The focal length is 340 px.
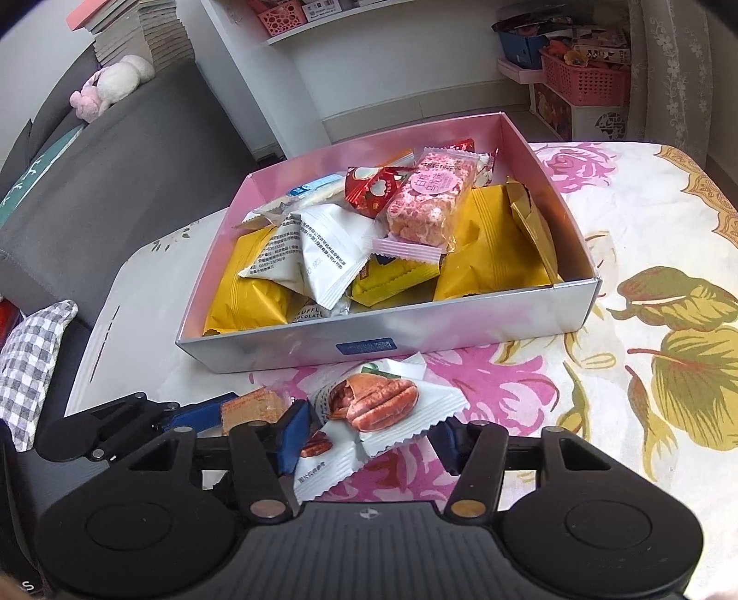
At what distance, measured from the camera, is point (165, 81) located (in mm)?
581

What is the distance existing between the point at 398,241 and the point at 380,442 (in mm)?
110

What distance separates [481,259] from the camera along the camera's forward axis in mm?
170

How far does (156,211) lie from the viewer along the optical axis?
597 mm

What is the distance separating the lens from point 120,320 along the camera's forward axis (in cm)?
33.8

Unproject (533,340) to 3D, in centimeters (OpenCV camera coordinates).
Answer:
(9.3, 0.8, 18.0)

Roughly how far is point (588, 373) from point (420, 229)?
0.122 meters

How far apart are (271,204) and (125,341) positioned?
0.226 meters

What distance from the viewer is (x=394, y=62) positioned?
0.840m

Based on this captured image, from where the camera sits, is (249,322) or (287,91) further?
(287,91)

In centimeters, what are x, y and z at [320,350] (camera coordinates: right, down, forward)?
(-2.9, 1.4, 19.6)

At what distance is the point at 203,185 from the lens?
75.8 cm

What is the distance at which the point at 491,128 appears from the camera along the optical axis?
9.94 inches

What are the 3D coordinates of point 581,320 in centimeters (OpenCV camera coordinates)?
(11.6, -0.3, 16.4)

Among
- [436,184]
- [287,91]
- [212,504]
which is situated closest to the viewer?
[212,504]

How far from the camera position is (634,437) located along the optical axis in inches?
5.20

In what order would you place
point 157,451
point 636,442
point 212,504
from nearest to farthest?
1. point 212,504
2. point 157,451
3. point 636,442

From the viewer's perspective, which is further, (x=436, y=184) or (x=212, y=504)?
(x=436, y=184)

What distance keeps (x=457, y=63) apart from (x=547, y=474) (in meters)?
1.185

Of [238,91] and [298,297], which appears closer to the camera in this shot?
[298,297]

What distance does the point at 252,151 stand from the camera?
101.9 centimetres

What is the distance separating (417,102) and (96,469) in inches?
47.33

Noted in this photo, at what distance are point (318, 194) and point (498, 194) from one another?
0.125 metres
